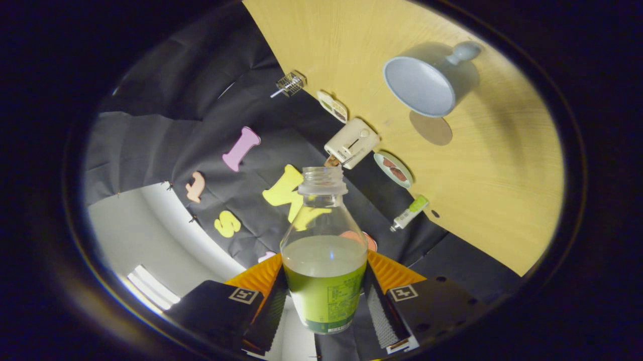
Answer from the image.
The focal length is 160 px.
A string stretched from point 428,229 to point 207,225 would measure 1.64 m.
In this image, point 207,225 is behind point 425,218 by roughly 0.21 m.
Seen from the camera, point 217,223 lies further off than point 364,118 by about 0.51 m.
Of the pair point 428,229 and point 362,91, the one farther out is point 428,229.
